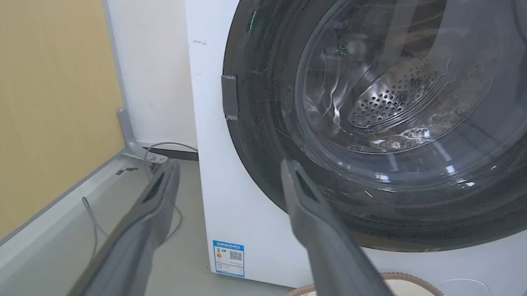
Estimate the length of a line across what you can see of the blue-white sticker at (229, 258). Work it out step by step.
Physical size ≈ 6.7 cm
Edge pixels: (214, 258), (243, 258)
Size in pixels = 243 - 214 = 29 px
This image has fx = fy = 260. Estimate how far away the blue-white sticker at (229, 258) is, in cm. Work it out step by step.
Distance = focal length · physical size / size in pixels = 260 · 6.7 / 29 = 60.1 cm
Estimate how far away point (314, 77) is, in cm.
36.9
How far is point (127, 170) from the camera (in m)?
1.097
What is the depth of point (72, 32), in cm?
76.4
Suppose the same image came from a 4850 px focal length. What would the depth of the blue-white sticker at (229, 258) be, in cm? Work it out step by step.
Distance = focal length · physical size / size in pixels = 4850 · 6.7 / 29 = 1120.5 cm
